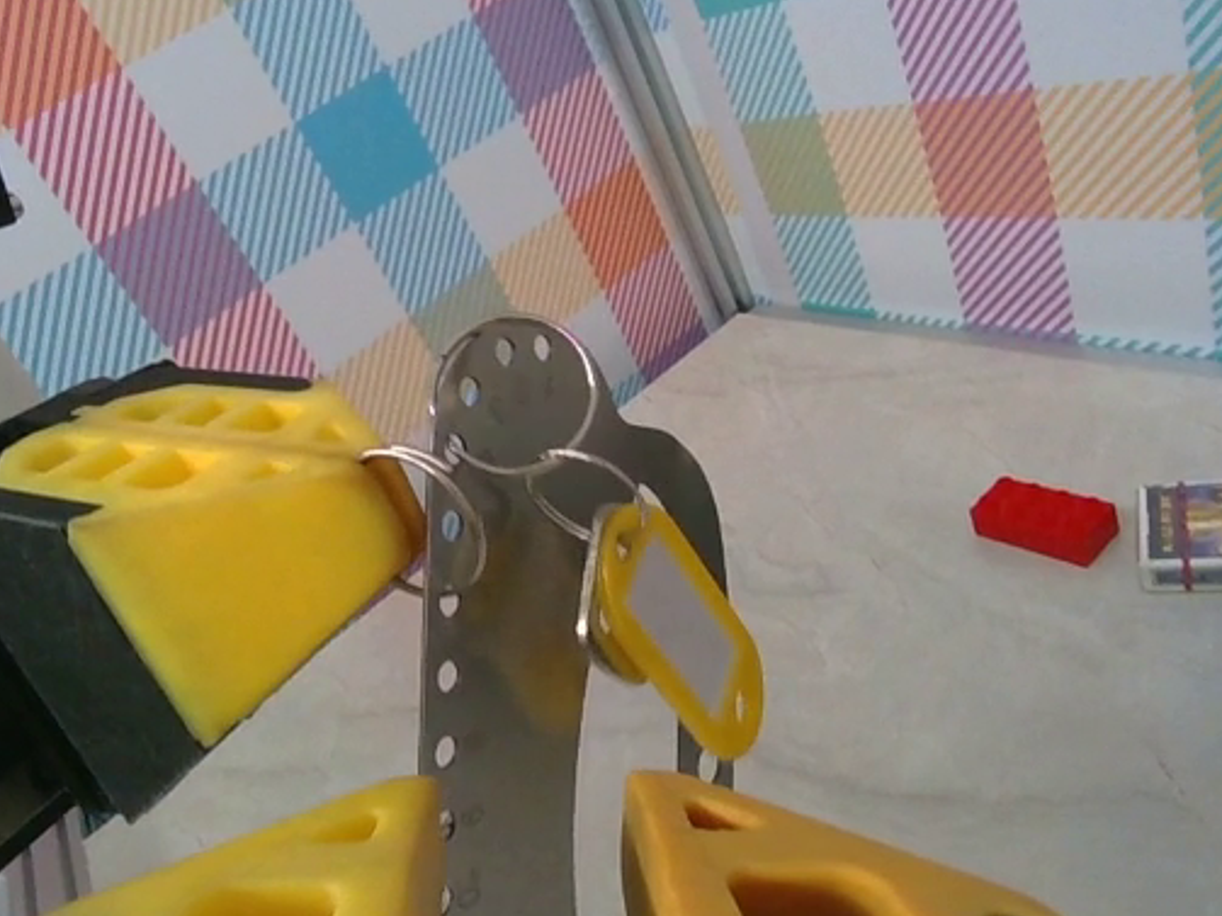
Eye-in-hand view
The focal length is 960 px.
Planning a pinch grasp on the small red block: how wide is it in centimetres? 3.4
